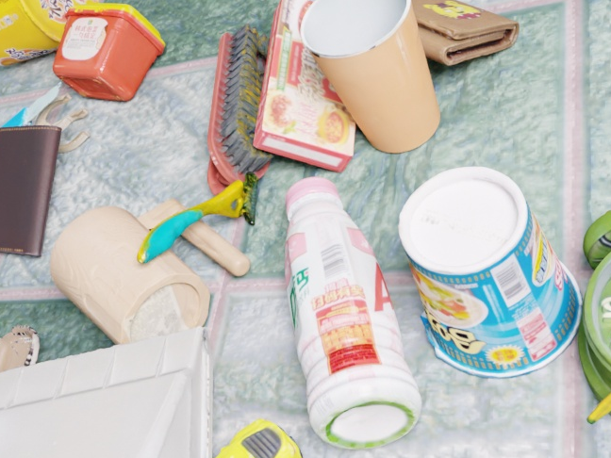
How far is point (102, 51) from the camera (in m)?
0.815
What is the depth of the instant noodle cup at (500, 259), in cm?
51.4
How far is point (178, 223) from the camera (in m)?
0.628
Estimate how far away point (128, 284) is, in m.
0.623
